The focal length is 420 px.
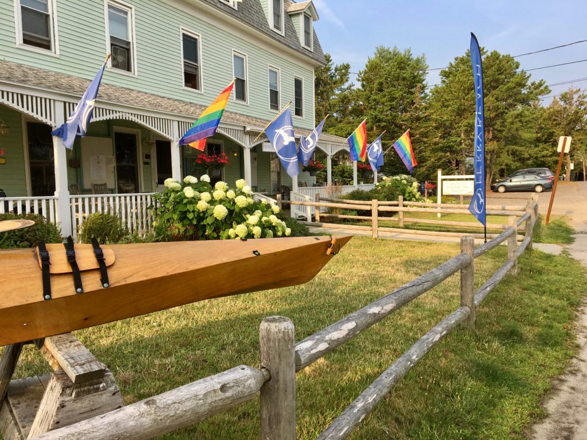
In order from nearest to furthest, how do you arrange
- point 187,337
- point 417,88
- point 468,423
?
point 468,423 < point 187,337 < point 417,88

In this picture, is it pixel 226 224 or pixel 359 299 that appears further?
pixel 226 224

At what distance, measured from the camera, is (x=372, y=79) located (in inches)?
1494

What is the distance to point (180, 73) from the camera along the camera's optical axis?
13.2 meters

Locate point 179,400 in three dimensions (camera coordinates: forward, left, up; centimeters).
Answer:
(132, 36, -56)

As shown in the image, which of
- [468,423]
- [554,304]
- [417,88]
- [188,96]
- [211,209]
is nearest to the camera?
[468,423]

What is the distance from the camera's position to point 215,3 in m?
13.6

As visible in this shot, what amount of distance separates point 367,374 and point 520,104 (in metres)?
48.1

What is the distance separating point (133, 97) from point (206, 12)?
512 cm

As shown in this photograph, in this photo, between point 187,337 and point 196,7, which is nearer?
point 187,337

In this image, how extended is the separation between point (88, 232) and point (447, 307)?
20.7 ft

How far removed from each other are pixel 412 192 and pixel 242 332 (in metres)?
16.2

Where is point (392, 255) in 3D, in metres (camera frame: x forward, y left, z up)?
(8.68, -2.04, -0.74)

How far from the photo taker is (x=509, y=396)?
125 inches

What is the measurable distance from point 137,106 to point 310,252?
799cm

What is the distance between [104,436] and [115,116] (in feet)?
30.0

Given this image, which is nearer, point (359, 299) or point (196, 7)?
point (359, 299)

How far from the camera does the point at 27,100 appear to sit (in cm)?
834

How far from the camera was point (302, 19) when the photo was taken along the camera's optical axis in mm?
18438

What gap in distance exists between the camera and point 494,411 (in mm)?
2986

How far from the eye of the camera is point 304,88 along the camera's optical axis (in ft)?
62.8

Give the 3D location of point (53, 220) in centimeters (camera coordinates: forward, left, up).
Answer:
(816, 464, -1)

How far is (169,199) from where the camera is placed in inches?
317
